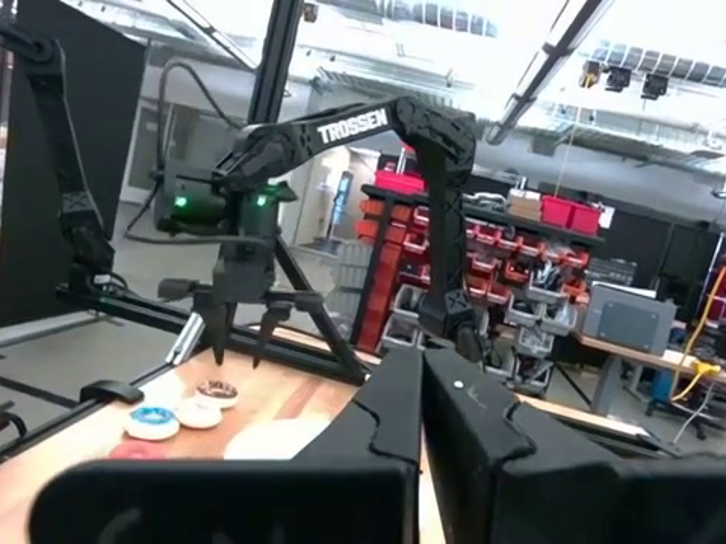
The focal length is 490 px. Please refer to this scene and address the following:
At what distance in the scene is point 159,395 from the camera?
0.56 metres

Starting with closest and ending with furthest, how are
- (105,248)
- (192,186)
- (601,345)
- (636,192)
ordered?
(192,186), (105,248), (601,345), (636,192)

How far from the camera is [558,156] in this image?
4221mm

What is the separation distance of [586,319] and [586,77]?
2.50 meters

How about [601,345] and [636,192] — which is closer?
[601,345]

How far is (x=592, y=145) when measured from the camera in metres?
4.17

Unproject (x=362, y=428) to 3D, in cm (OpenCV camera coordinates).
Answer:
(0.0, 2.1, 6.5)

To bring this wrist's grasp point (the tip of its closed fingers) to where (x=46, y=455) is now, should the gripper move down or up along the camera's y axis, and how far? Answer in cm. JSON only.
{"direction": "down", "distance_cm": 13.5}

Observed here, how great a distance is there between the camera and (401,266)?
7.594 feet

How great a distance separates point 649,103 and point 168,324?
421.5cm

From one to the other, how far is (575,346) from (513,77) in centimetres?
255.3

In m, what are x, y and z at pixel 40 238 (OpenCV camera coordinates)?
(-1.690, -0.179, 2.572)

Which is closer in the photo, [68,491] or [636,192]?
[68,491]

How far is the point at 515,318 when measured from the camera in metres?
2.09

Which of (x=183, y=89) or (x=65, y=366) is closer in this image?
(x=65, y=366)

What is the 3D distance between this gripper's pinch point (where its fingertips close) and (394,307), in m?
2.14

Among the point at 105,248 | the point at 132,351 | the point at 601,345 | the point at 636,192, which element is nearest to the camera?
the point at 105,248

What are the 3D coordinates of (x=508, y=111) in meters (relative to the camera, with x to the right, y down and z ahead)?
(1.219, -1.345, 4.063)

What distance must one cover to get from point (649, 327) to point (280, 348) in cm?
184.8

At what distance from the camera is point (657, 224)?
11.486 feet

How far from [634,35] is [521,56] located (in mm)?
795

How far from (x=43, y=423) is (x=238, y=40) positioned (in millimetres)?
4477

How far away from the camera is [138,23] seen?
4267mm

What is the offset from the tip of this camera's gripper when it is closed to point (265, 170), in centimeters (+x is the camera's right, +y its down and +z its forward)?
(-11.8, -13.0, 42.6)

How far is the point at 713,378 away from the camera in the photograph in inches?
75.88

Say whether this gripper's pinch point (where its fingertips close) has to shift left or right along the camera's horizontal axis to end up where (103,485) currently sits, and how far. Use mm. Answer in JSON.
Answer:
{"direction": "left", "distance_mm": 31}

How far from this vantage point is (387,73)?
4245 mm
